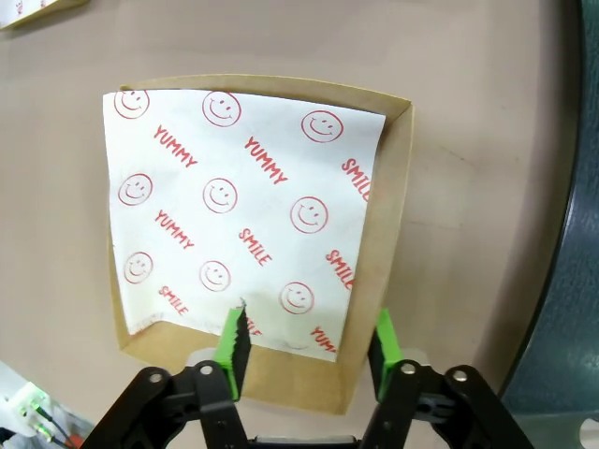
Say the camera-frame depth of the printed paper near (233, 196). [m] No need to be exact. 0.15 m
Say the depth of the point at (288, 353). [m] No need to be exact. 0.17 m
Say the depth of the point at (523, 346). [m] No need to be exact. 0.15 m
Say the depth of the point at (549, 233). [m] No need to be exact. 0.14 m
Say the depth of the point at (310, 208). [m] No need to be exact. 0.15 m
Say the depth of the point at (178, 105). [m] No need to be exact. 0.14 m
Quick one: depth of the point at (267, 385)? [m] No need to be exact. 0.16 m
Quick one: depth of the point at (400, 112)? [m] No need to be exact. 0.13 m
